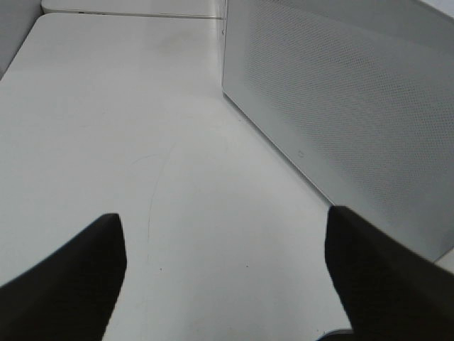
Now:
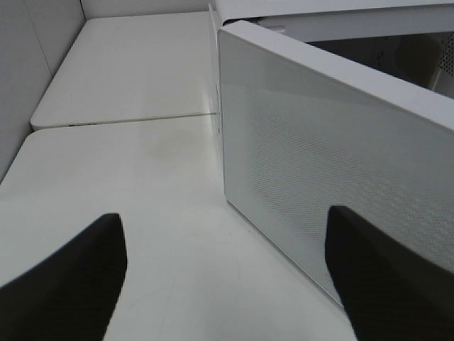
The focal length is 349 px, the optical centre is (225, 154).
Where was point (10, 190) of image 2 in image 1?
[24, 62]
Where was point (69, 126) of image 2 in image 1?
[78, 12]
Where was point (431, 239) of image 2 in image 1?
[385, 104]
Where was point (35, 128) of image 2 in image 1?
[45, 11]
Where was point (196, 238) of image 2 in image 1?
[192, 120]
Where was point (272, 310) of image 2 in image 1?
[250, 178]
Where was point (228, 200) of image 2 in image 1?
[224, 93]
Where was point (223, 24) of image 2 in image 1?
out of view
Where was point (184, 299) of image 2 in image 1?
[177, 163]
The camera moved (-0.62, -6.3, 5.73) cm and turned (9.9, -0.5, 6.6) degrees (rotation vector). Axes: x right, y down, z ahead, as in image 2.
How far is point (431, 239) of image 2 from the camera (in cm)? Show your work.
Same point in image 1: (385, 104)
Lens distortion: small
Without the rotation = (385, 104) rotated by (-9.9, 0.5, -6.6) degrees = (383, 146)
Disparity in y = 146 - 239 = -93 px
Pixels from centre = 146 - 154 = -8 px
Depth = (focal length * move down - pixels from centre * move ahead) / disparity = (349 * (-6.3) - (-8) * 5.73) / (-93) = (-2198.7 - (-45.84)) / (-93) = -2152.86 / (-93) = 23.1 cm
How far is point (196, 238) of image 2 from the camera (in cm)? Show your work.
Same point in image 1: (192, 120)
Lens distortion: small
Without the rotation = (192, 120) rotated by (-9.9, 0.5, -6.6) degrees = (195, 184)
Disparity in y = 184 - 238 = -54 px
Pixels from centre = 184 - 154 = 30 px
Depth = (focal length * move down - pixels from centre * move ahead) / disparity = (349 * (-6.3) - 30 * 5.73) / (-54) = (-2198.7 - 171.9) / (-54) = -2370.6 / (-54) = 43.9 cm
